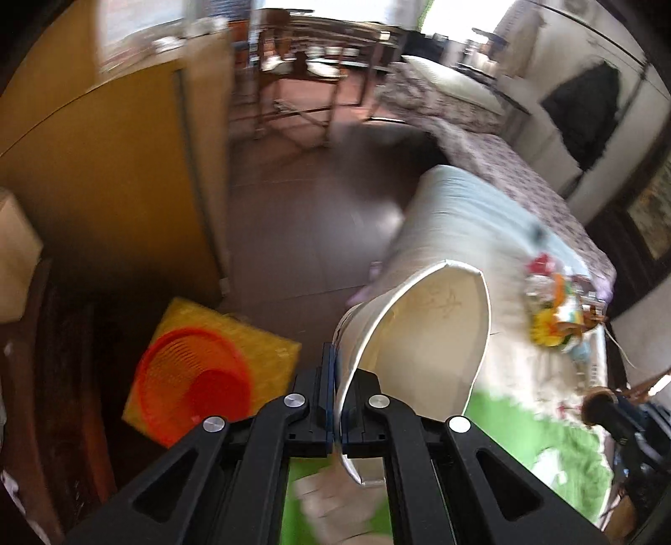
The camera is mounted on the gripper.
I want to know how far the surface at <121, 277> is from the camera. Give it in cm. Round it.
53 cm
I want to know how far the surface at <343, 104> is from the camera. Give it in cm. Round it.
172 cm
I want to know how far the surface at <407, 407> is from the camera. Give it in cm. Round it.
8 cm
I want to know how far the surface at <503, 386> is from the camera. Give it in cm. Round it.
21 cm
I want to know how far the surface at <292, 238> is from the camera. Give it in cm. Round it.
95 cm
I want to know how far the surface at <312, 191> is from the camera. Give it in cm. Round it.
110 cm
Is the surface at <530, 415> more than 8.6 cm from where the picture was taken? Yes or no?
yes
